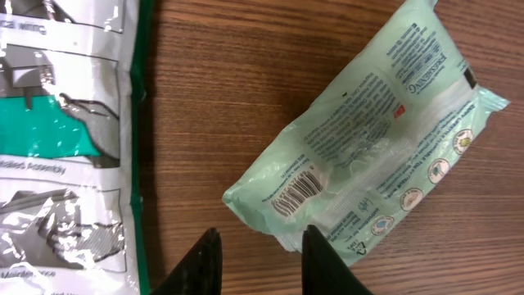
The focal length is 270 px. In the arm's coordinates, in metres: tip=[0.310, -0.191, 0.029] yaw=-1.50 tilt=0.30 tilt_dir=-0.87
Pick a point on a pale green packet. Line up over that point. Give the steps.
Pale green packet: at (357, 160)
Spot straight below the gripper: (247, 209)
Gap right in the image ≈ 0.050 m
Gap up in the image ≈ 0.021 m
Image right, in the arm's axes = (cos(yaw), sin(yaw)) = (cos(-1.50), sin(-1.50)) = (0.071, -0.997)
Image up, in the arm's axes = (-sin(yaw), cos(yaw)) = (0.997, 0.071)
Move = gap right · image right + gap up · image up = 0.050 · (0.071, -0.997) + 0.021 · (0.997, 0.071) = (0.024, -0.048) m
Goal = tip + move = (0.310, -0.191) + (0.024, -0.048) = (0.334, -0.239) m
Distance to move = √(0.024² + (-0.048)²) = 0.054 m
Already lined up (within 0.02 m)? 0.054 ≥ 0.02, so no
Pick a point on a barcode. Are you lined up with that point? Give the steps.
Barcode: at (304, 188)
Spot straight below the gripper: (247, 209)
Gap right in the image ≈ 0.026 m
Gap up in the image ≈ 0.009 m
Image right, in the arm's axes = (cos(yaw), sin(yaw)) = (cos(-1.50), sin(-1.50)) = (0.071, -0.997)
Image up, in the arm's axes = (-sin(yaw), cos(yaw)) = (0.997, 0.071)
Move = gap right · image right + gap up · image up = 0.026 · (0.071, -0.997) + 0.009 · (0.997, 0.071) = (0.011, -0.025) m
Goal = tip + move = (0.310, -0.191) + (0.011, -0.025) = (0.321, -0.216) m
Distance to move = √(0.011² + (-0.025)²) = 0.027 m
Lined up (within 0.02 m)? 0.027 ≥ 0.02, so no
